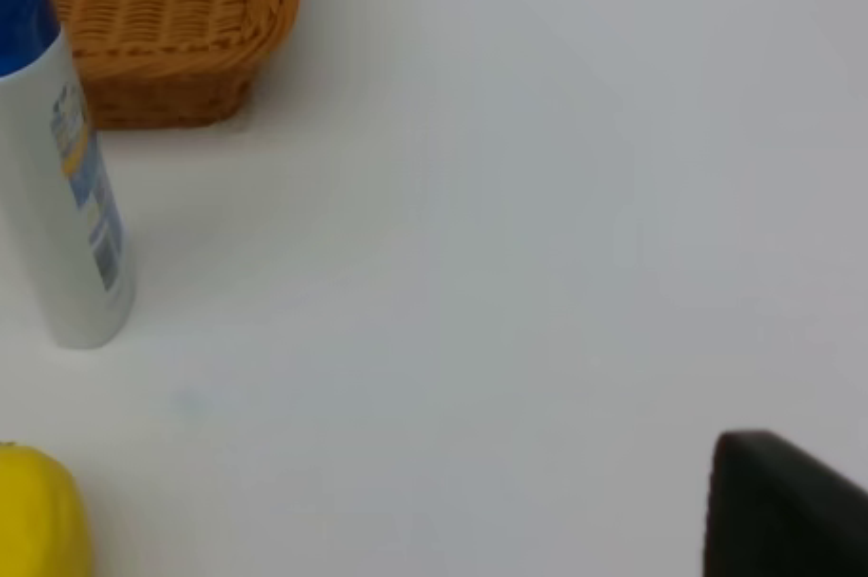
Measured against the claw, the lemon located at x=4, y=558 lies left.
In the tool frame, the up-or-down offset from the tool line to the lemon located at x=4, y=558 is 16.1cm down.
